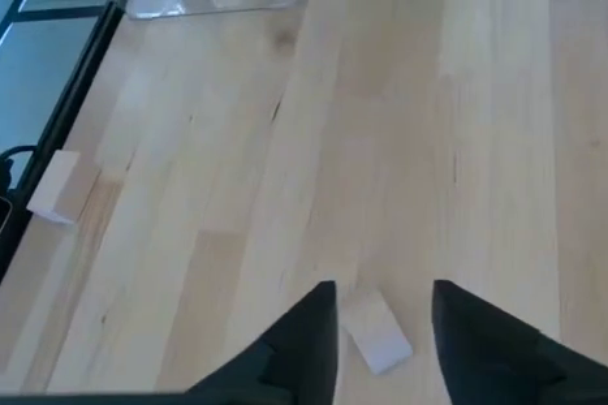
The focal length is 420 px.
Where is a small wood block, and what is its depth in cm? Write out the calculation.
Location: (68, 181)
Edge pixels: (48, 219), (81, 157)
Size in the image = sqrt((81 - 48)**2 + (219 - 157)**2) = 70 px
Real size ~ 6.5 cm
Distance = focal length * real size / size in the image = 420 * 6.5 / 70 = 39.0 cm
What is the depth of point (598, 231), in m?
0.30
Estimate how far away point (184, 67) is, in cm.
45.0
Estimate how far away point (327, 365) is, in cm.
8.3
